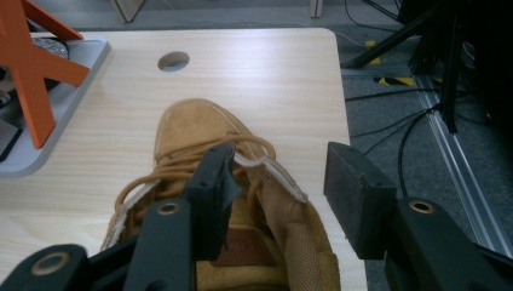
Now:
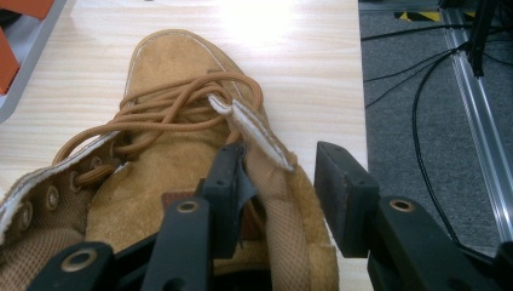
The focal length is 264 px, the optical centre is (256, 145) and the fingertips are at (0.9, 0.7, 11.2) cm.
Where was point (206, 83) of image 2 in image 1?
[228, 142]
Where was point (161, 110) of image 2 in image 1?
[191, 164]
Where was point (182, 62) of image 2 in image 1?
[204, 125]
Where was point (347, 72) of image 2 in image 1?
[336, 132]
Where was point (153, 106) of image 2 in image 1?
[185, 160]
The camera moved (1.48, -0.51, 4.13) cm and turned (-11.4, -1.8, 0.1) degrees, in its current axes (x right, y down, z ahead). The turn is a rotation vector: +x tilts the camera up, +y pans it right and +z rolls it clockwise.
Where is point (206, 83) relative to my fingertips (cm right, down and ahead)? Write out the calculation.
Same point in image 1: (228, 142)
Lens distortion: small
Corrected for the turn = (228, 142) rotated by (11.4, 1.8, -0.1) degrees = (236, 89)
Disparity in x = 236 - 206 = 30 px
Pixels from centre = 236 - 256 = -20 px
Depth = (focal length * move right - pixels from centre * move ahead) / disparity = (264 * 1.48 - (-20) * 4.13) / 30 = (390.72 - (-82.6)) / 30 = 473.32 / 30 = 15.8 cm
Right of the camera = (x - centre x) * depth / focal length = (206 - 256) * 15.8 / 264 = -3.0 cm
Down from the camera = (y - centre y) * depth / focal length = (83 - 145) * 15.8 / 264 = -3.7 cm
From the fingertips = (right, down, depth) - fingertips = (-3.0, -3.7, 15.8) - (0.9, 0.7, 11.2) = (-3.9, -4.4, 4.6) cm
Would closing now pinch that exact spot? no
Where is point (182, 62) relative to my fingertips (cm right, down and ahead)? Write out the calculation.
Same point in image 1: (204, 125)
Lens distortion: small
Corrected for the turn = (204, 125) rotated by (11.4, 1.8, -0.1) degrees = (211, 71)
Disparity in x = 211 - 182 = 29 px
Pixels from centre = 211 - 256 = -45 px
Depth = (focal length * move right - pixels from centre * move ahead) / disparity = (264 * 1.48 - (-45) * 4.13) / 29 = (390.72 - (-185.85)) / 29 = 576.57 / 29 = 19.9 cm
Right of the camera = (x - centre x) * depth / focal length = (182 - 256) * 19.9 / 264 = -5.6 cm
Down from the camera = (y - centre y) * depth / focal length = (62 - 145) * 19.9 / 264 = -6.3 cm
From the fingertips = (right, down, depth) - fingertips = (-5.6, -6.3, 19.9) - (0.9, 0.7, 11.2) = (-6.5, -7.0, 8.7) cm
Would closing now pinch that exact spot? no
